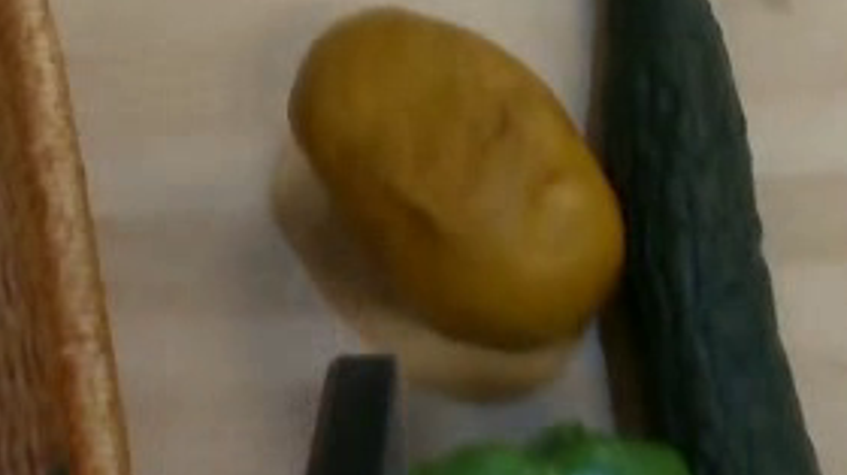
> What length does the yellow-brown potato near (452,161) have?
I'd put the yellow-brown potato near (452,161) at 8.7 cm.
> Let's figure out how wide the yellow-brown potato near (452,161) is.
I'd put it at 5.3 cm.
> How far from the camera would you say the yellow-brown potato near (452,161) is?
Approximately 39.1 cm.
